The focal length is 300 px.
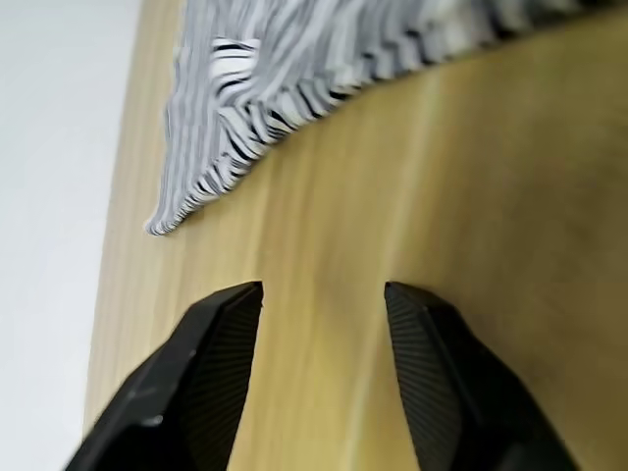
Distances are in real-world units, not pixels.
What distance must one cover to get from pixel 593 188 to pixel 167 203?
1.017 ft

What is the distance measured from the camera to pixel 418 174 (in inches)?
3.74

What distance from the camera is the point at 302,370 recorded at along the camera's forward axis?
0.13 m

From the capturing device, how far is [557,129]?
69 millimetres

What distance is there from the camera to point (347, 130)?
4.61 inches

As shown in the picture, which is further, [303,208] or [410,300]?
[303,208]

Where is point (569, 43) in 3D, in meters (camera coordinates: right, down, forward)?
(0.058, -0.049, 0.068)

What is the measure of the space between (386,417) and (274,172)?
121 mm

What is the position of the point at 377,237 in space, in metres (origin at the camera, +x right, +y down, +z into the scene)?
(0.020, -0.006, 0.106)

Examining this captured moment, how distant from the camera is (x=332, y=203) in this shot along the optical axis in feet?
0.40

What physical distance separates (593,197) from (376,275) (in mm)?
61

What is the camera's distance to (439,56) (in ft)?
0.29

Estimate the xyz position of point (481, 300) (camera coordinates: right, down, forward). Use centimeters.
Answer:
(4.4, 1.2, 8.1)

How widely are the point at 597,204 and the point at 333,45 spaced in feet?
0.34

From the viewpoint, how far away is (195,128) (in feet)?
0.74

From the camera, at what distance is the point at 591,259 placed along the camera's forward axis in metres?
0.07

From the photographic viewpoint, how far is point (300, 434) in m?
0.13

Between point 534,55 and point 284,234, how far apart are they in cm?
11.0

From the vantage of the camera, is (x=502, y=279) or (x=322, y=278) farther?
(x=322, y=278)

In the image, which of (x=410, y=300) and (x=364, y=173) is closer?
(x=410, y=300)

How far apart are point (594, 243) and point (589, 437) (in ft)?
0.14
